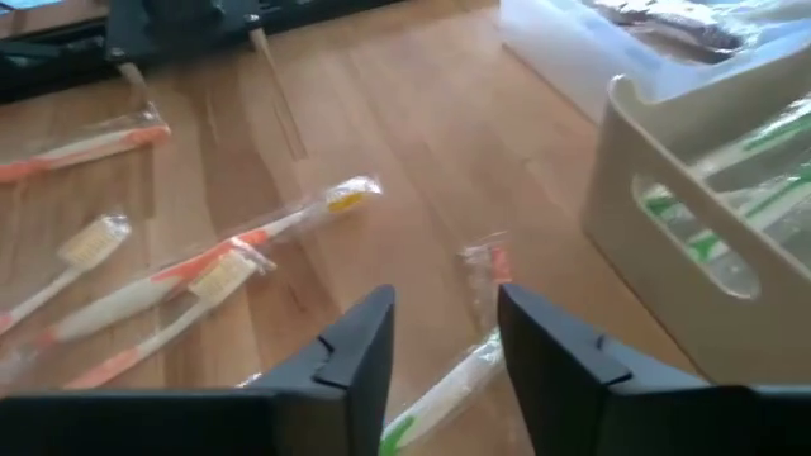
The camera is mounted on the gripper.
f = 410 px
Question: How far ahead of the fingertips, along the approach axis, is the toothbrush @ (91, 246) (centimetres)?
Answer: 11

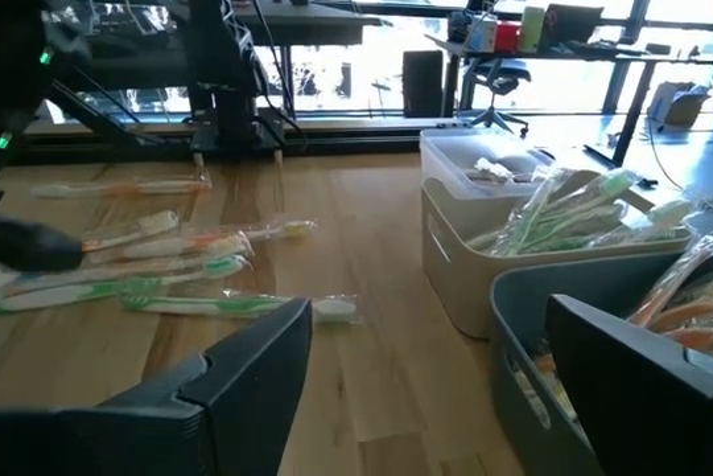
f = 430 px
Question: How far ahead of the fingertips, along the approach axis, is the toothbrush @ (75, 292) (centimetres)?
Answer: 20

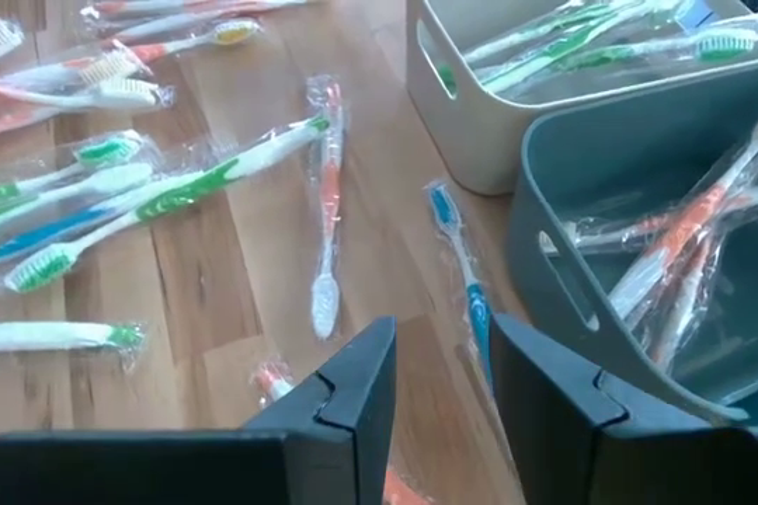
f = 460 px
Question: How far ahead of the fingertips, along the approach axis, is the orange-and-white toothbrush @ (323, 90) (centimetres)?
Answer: 24

